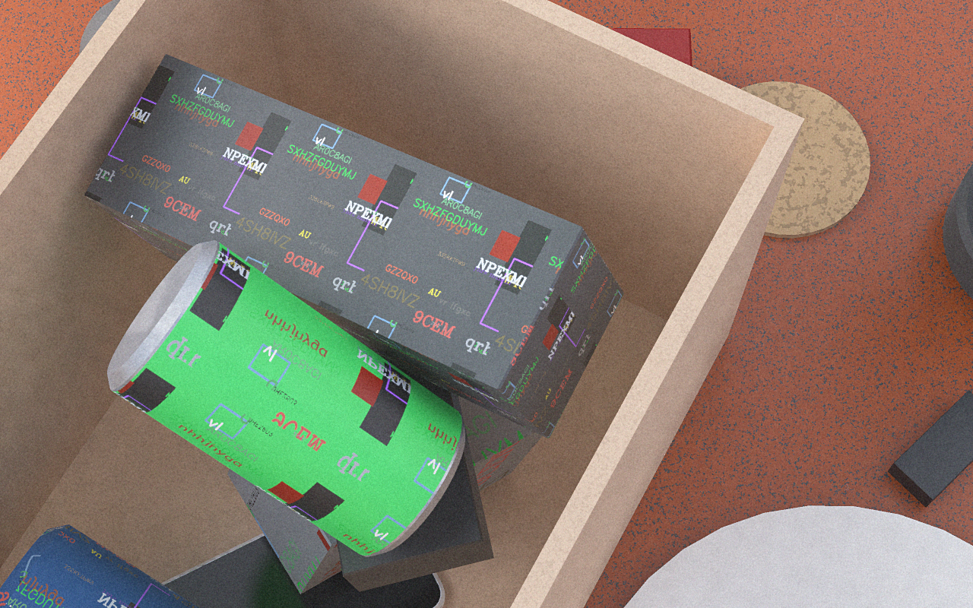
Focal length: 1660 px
What is the depth value of the spot at pixel (595, 600)? Reply in plain English.
=> Maybe 785 mm.
The block at (938, 454) is how far from the camera? Reply in plain English.
=> Around 799 mm.
Which is nearer to us in this shot, the spot at pixel (246, 80) or the can at (288, 400)? Reply in plain English.
=> The can at (288, 400) is nearer the lens.
Estimate the true distance between the block at (938, 454) and the can at (288, 400). Reply in plain English.
=> Roughly 359 mm in a straight line.
Is the box at (367, 239) less than 300 mm out from the lens?
=> nope
